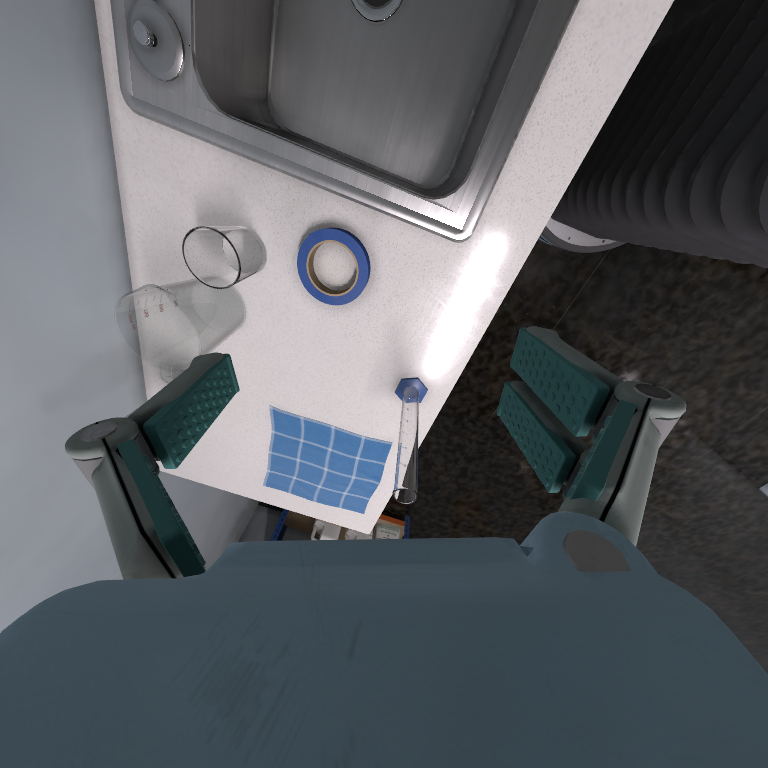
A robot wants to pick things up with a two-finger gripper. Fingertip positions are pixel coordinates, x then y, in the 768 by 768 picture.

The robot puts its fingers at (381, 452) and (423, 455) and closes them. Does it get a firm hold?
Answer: No

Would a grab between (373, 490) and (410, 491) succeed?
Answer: No

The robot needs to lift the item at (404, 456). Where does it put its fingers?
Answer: [[386, 473], [426, 476]]

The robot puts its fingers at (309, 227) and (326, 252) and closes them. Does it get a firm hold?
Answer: Yes

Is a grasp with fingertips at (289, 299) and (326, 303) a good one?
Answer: No

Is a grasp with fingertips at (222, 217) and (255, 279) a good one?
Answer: Yes

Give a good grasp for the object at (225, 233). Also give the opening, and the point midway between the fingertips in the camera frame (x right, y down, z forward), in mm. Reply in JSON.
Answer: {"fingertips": [[226, 219], [254, 281]], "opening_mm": 84, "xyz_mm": [-204, -189, 417]}

